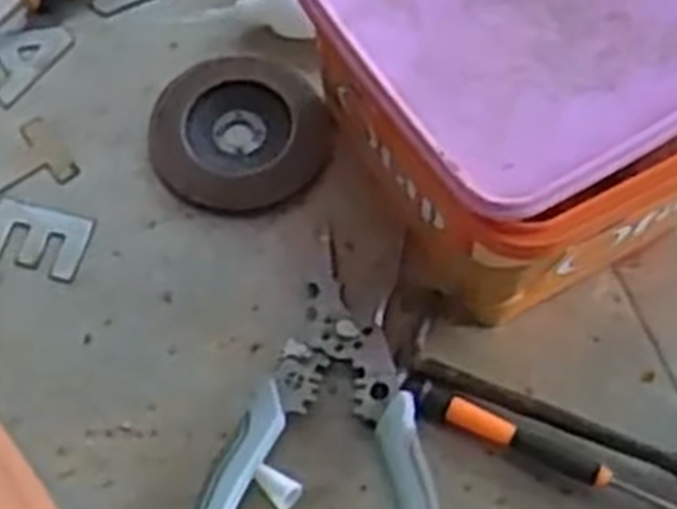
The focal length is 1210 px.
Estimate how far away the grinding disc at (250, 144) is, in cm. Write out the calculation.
Endpoints: (146, 135), (331, 134)
True span ≈ 9.9 cm
Span in the image = √((331 − 146)² + (135 − 134)²) = 185 px
Distance from the camera = focal length × true span / span in the image = 1210 × 9.9 / 185 = 64.8 cm
